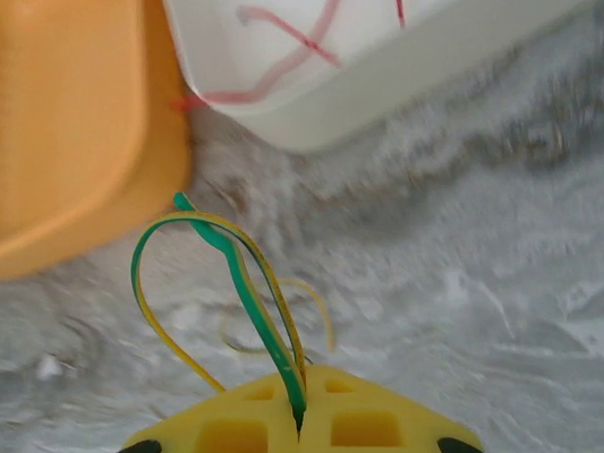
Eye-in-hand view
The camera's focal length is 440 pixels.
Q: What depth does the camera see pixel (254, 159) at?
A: 0.305 m
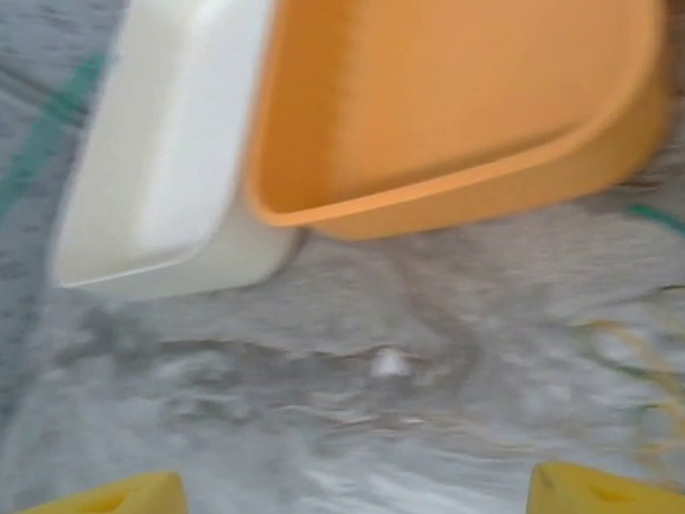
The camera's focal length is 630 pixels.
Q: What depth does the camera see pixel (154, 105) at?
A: 0.646 m
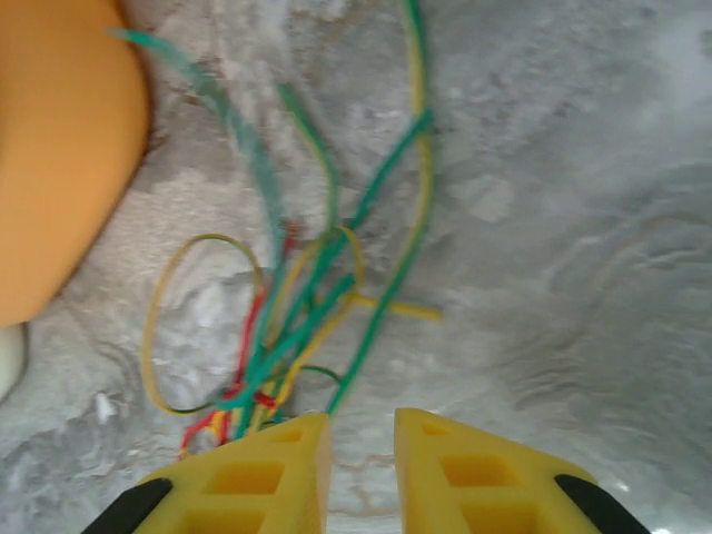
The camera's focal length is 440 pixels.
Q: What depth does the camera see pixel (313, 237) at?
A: 0.144 m
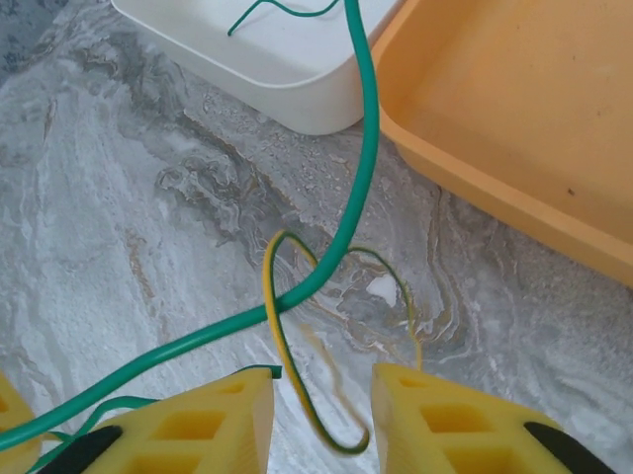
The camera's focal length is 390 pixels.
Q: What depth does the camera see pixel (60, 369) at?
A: 0.313 m
